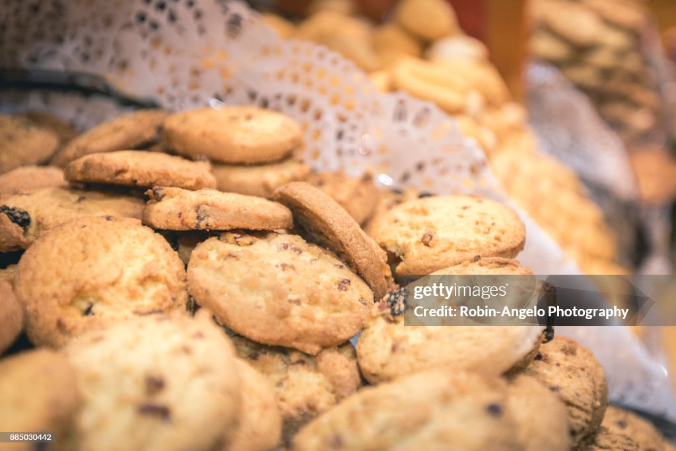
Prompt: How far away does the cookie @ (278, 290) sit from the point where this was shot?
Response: About 230 mm.

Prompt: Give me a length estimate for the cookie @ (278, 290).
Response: About 58 mm.

